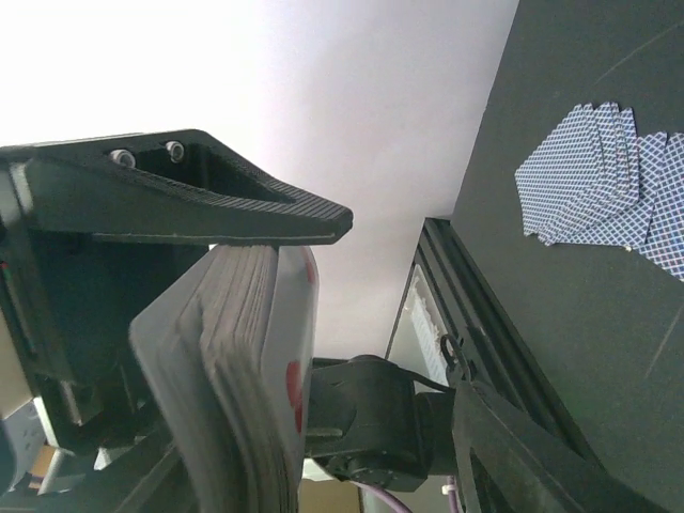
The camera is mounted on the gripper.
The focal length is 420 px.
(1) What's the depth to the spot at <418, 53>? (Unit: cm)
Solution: 47.2
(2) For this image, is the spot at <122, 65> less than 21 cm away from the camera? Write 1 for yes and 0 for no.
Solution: 0
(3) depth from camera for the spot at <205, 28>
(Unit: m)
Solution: 0.449
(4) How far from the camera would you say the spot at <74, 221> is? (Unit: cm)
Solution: 10.5
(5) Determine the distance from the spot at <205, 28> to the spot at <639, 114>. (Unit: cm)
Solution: 41.6
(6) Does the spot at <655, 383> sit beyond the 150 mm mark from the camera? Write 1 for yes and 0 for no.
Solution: 1
